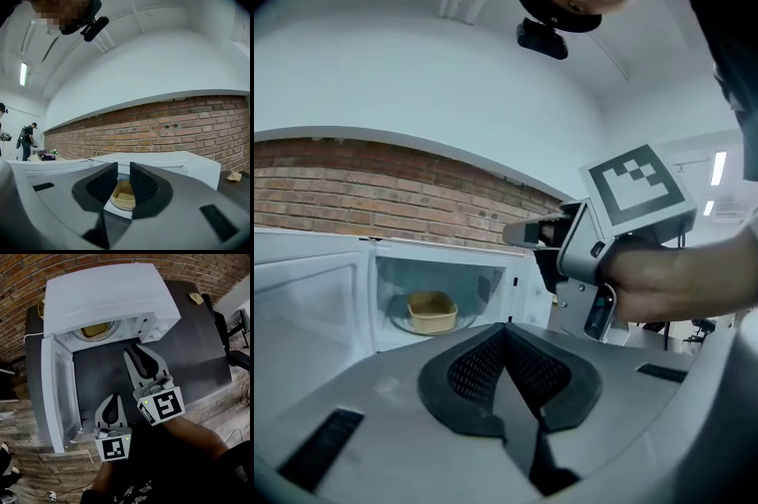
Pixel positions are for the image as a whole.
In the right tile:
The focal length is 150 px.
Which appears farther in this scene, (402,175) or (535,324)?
(402,175)

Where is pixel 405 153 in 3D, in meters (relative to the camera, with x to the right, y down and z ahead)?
(-0.455, -0.451, 0.531)

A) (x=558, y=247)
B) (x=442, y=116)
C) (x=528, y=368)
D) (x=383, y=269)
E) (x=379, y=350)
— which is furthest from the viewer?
(x=442, y=116)

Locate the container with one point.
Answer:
[431, 313]

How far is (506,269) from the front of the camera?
352 mm

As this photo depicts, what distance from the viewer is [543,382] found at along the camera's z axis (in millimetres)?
67

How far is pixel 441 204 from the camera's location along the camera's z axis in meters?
0.642

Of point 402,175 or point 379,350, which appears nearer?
point 379,350

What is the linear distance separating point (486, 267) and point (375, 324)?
0.323m

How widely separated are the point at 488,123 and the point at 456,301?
0.803 metres

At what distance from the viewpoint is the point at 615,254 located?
0.317 ft

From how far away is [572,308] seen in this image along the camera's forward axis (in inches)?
4.69

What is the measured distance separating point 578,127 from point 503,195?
37.31 inches

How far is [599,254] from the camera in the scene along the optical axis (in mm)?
92

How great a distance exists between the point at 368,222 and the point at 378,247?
460 mm

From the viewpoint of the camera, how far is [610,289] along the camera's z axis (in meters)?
0.105

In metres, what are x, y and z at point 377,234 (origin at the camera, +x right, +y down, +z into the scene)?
(-0.540, -0.070, 0.514)

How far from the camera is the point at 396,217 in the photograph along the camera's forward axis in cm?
54.9
